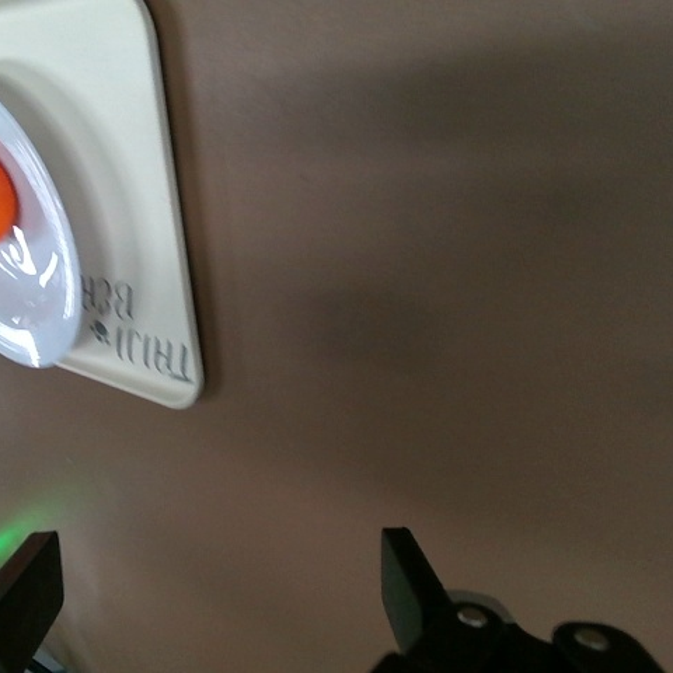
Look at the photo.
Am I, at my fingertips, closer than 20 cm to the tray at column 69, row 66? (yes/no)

No

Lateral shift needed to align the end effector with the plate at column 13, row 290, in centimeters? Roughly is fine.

Left: 20 cm

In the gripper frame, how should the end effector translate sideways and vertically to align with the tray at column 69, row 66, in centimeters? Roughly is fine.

Left: 10 cm, then up: 20 cm

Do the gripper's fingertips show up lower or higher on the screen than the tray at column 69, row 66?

Lower

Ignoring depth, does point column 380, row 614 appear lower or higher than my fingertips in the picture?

Lower

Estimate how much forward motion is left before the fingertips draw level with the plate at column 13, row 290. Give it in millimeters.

About 320 mm

